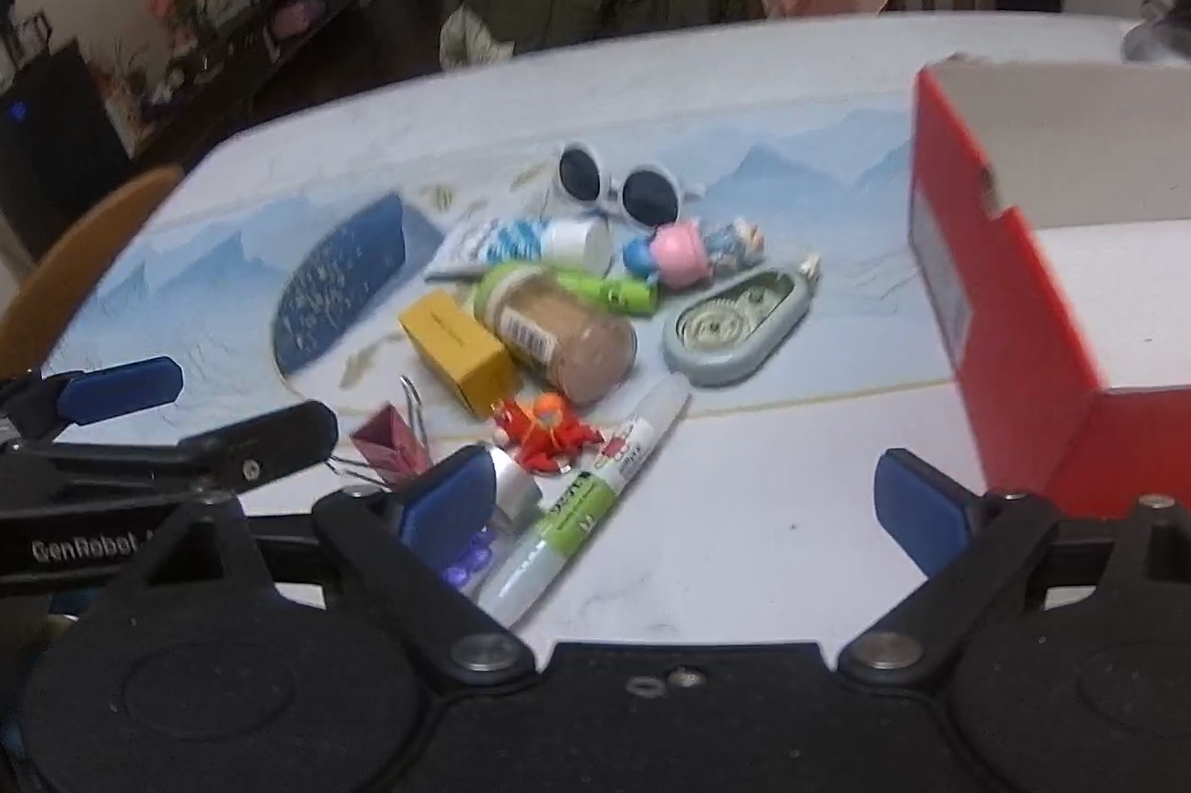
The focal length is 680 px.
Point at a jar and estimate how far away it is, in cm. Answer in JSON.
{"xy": [574, 344], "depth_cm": 30.4}
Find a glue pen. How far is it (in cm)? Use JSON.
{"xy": [589, 500], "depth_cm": 26.8}
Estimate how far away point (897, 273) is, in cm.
36.5
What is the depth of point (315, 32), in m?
3.315
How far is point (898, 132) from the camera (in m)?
0.472
